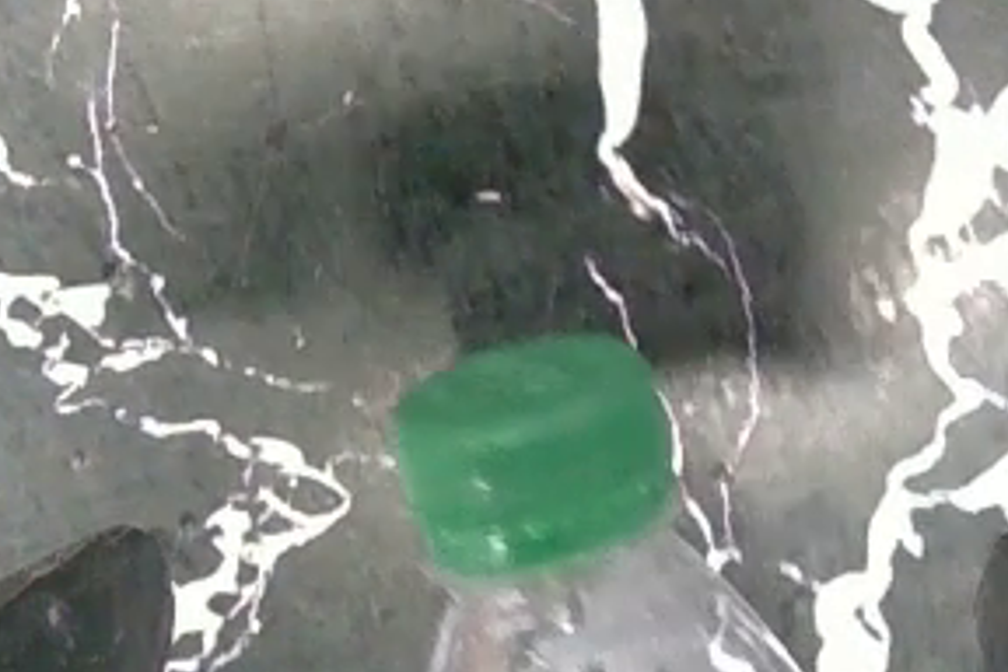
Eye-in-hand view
From this photo, how wide is the cap near 533,432?

0.031 metres

How far from the camera would you say the cap near 533,432 is?

0.168 metres

